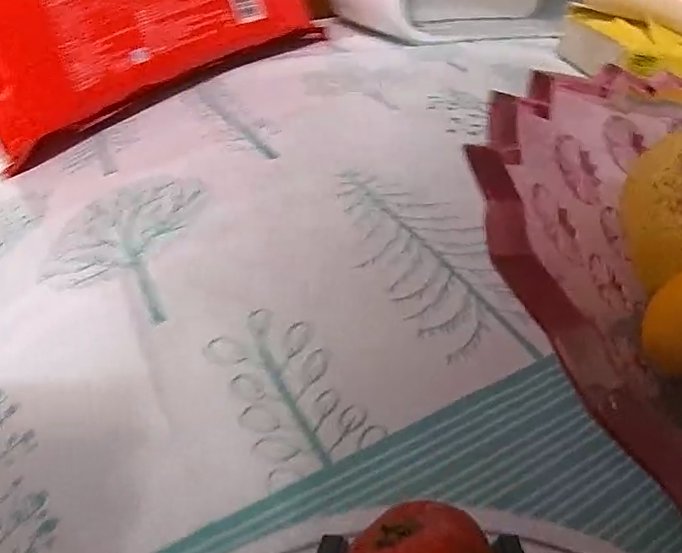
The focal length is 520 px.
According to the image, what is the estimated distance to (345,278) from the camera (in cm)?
20.4

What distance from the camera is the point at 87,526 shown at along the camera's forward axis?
0.437ft

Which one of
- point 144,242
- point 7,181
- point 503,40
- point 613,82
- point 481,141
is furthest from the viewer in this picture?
point 503,40

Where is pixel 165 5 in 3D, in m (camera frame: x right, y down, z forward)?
(-0.141, -0.220, 0.350)

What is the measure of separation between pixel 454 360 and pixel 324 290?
0.058 m

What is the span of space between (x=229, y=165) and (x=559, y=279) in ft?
0.737

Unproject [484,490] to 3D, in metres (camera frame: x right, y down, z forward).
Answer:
(0.040, 0.060, 0.132)

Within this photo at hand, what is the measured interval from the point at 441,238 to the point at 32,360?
0.181 metres

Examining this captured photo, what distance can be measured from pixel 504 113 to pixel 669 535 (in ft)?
0.461

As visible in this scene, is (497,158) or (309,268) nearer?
(497,158)

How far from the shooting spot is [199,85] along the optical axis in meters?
0.405

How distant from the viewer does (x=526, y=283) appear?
9.4 cm

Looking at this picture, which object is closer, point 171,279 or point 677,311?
point 677,311

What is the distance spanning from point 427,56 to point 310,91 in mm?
123

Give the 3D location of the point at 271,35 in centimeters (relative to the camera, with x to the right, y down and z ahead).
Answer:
(-6.6, -21.5, 41.8)

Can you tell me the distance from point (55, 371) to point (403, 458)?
141 mm

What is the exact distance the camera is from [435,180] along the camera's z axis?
0.256 metres

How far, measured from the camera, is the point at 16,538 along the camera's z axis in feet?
0.428

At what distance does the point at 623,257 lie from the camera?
0.170 m

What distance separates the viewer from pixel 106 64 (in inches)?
13.22

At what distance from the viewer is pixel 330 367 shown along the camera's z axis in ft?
0.559

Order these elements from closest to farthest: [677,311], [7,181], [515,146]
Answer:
[677,311] → [515,146] → [7,181]

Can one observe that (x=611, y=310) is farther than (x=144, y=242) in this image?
No
